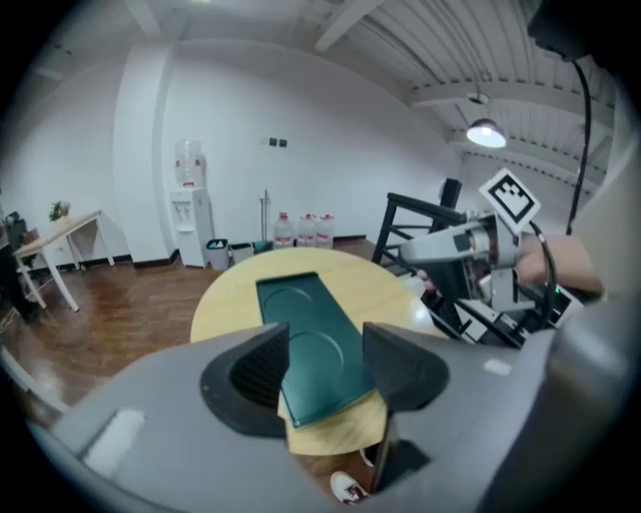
Next, the distance between the spot @ x=294, y=305 and the spot @ x=376, y=286. No need to be exact. Reply in plain English.
Answer:
In the real scene, the spot @ x=294, y=305 and the spot @ x=376, y=286 are separated by 0.3 m, point to point.
In terms of distance from the camera, does point x=318, y=185 exceed point x=286, y=129? Answer yes or no.
Answer:
yes
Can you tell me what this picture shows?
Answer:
A gripper's dark jaws reach toward a green tray on a light wooden table, in a white-walled room with a water dispenser, large bottles and another gripper-like device on the right.
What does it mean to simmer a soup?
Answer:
Cooking it gently just below boiling
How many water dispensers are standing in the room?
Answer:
Just one
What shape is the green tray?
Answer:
The green tray is rectangular.
Need the farther of the spot @ x=376, y=286 and the spot @ x=294, y=305 from the camera. Reply in plain English.
Answer:
Comparing how far the spot @ x=376, y=286 and the spot @ x=294, y=305 are from the camera, the farther is the spot @ x=376, y=286.
